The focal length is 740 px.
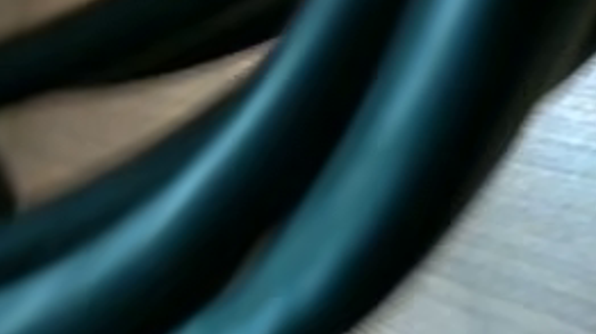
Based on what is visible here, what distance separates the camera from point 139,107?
619mm

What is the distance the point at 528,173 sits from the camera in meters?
0.332

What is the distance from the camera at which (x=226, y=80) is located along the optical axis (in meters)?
0.526

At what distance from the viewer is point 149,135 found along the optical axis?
1.978ft

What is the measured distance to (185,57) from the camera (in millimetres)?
60

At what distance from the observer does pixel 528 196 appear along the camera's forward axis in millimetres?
331

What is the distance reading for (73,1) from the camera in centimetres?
73.2

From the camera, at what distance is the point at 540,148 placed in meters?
0.328

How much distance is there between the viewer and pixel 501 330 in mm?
338
